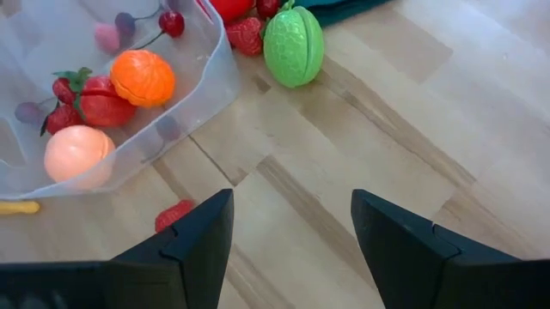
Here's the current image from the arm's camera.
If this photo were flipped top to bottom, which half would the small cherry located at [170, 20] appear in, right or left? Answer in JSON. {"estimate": "left"}
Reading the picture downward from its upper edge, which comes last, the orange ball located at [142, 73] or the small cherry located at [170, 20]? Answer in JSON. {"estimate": "the orange ball"}
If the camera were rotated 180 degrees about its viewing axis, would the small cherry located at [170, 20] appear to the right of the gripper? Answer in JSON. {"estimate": "yes"}
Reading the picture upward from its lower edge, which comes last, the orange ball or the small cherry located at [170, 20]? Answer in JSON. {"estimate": "the small cherry"}
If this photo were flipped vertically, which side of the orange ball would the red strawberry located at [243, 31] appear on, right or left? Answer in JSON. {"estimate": "right"}
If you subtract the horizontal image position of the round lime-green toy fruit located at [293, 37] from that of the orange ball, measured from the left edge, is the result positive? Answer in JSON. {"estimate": "no"}
